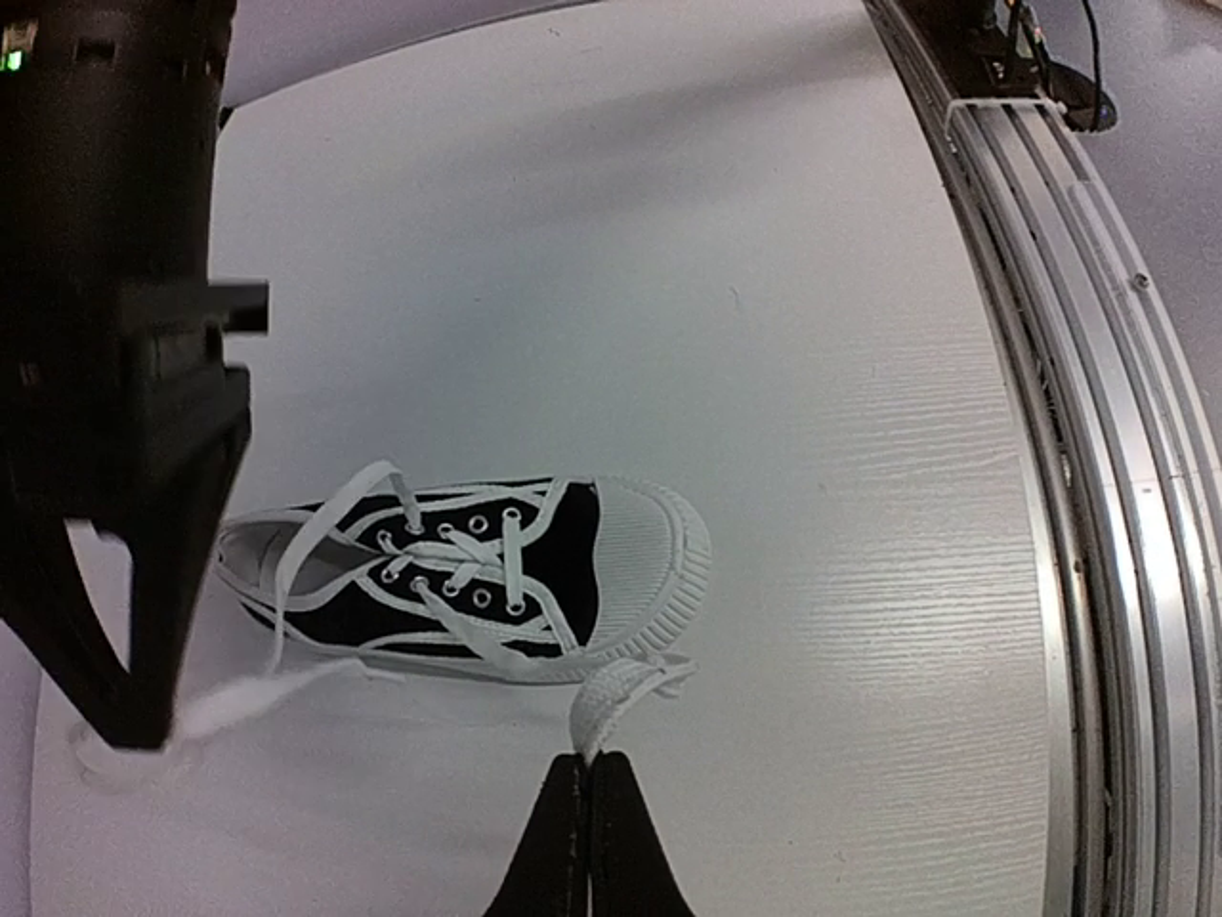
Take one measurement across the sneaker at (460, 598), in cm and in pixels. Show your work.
Real span ≈ 8.7 cm
Endpoints: (456, 669), (468, 486)
Span in pixels = √((468 - 456)² + (669 - 486)²) = 183 px
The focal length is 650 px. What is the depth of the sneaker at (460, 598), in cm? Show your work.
Distance from the camera = focal length × real span / span in pixels = 650 × 8.7 / 183 = 30.9 cm
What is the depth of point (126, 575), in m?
0.399
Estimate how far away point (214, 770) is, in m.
0.325
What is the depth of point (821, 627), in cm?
28.6
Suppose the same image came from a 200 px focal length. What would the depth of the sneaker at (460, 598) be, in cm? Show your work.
Distance from the camera = focal length × real span / span in pixels = 200 × 8.7 / 183 = 9.5 cm
